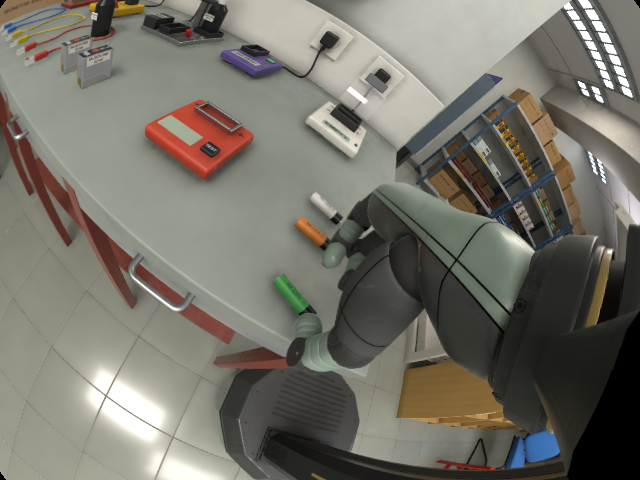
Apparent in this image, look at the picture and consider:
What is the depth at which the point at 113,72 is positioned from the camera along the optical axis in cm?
20.2

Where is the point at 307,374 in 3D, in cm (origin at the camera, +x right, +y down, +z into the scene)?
(-4.6, 49.3, 77.8)

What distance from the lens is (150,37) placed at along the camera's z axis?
28.5cm

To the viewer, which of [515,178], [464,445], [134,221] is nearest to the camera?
[134,221]

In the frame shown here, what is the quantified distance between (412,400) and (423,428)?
391 mm

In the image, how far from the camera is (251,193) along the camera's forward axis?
255 mm

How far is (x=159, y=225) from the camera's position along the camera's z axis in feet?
0.582

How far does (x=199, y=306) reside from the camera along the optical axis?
281mm

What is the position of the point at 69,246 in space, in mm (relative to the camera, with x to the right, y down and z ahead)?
(-1103, 29, 630)

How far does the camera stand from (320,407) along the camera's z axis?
73.1 cm

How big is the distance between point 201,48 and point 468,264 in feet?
1.973

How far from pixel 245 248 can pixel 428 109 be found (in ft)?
1.879

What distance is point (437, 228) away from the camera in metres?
0.080

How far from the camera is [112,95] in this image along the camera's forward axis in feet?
0.625

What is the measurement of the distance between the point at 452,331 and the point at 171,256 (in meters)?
0.200

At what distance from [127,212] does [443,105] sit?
671 mm

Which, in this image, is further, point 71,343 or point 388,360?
point 388,360

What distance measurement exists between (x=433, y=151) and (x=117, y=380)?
4.016m

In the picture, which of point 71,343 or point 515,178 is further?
point 515,178

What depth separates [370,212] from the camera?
0.445 feet

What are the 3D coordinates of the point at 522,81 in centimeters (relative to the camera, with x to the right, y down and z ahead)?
(273.9, -214.4, 186.1)

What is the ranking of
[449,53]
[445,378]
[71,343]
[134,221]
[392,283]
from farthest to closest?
1. [445,378]
2. [71,343]
3. [449,53]
4. [134,221]
5. [392,283]

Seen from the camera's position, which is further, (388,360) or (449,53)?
(388,360)
